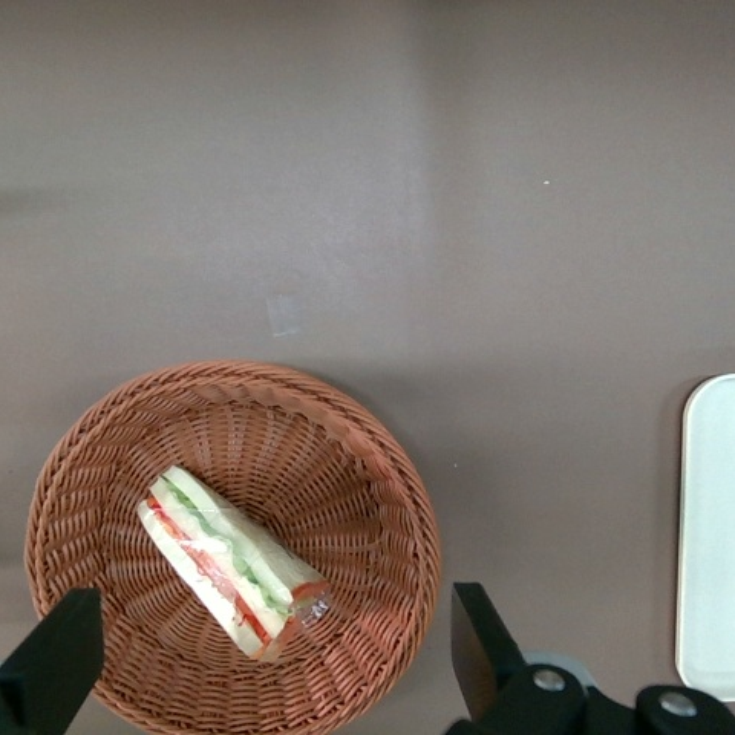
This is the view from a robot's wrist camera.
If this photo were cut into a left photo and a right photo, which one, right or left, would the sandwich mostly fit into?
Left
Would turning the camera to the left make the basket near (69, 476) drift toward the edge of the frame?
No
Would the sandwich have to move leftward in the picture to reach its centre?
No
